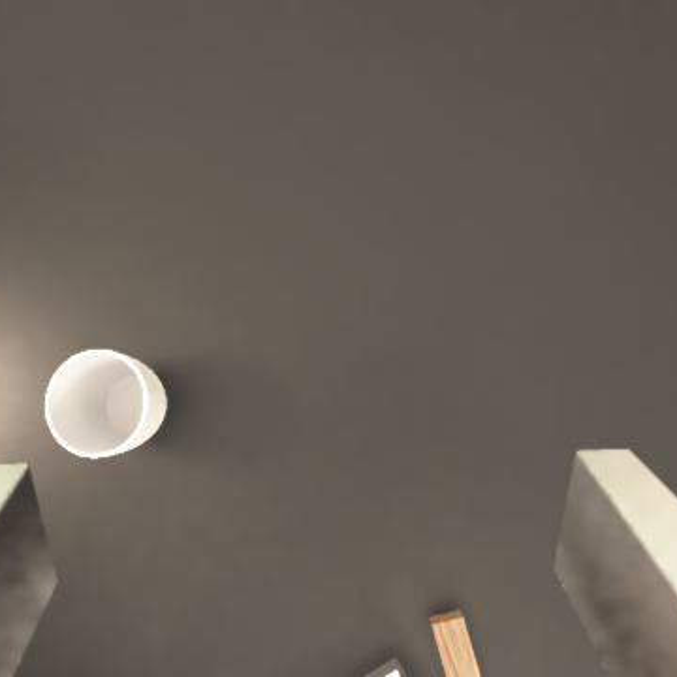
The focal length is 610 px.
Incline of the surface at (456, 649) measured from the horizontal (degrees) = 0
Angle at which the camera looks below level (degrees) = 82
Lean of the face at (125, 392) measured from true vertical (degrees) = 89
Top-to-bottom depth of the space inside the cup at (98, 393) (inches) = 2
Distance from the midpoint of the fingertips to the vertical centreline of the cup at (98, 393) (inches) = 6
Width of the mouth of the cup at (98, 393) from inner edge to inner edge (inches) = 2
